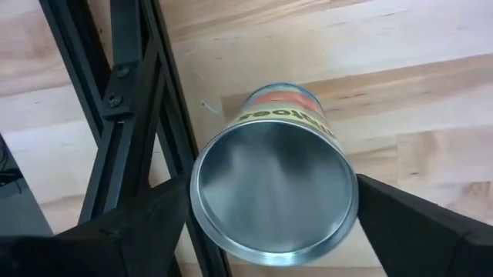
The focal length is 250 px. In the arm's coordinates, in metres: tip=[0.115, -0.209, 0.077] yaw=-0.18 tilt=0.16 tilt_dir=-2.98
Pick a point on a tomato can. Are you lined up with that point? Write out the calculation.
Tomato can: at (273, 195)
Where the gripper would land: (272, 179)
Offset right in the image ≈ 0.001 m
Offset up in the image ≈ -0.008 m
Image right, in the arm's axes = (cos(yaw), sin(yaw)) = (cos(-0.18), sin(-0.18)) = (0.984, -0.179)
Image up, in the arm's axes = (-sin(yaw), cos(yaw)) = (0.179, 0.984)
Move = offset right × image right + offset up × image up = 0.001 × (0.984, -0.179) + (-0.008) × (0.179, 0.984) = (0.000, -0.008) m
Target = tip + move = (0.115, -0.209) + (0.000, -0.008) = (0.115, -0.217) m
Distance to move = √(0.000² + (-0.008)²) = 0.008 m
Lined up (within 0.02 m)? 0.008 < 0.02, so yes
